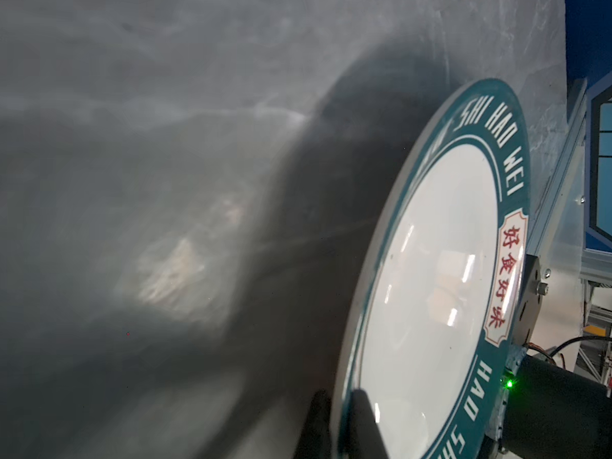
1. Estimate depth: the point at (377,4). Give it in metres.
About 0.102 m
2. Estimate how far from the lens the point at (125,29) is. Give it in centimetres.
About 6.2 cm
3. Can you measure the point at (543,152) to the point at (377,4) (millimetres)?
About 229 mm
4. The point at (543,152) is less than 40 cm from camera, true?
Yes
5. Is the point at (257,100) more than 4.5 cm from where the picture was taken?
Yes
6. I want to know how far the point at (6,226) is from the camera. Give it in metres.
About 0.057 m
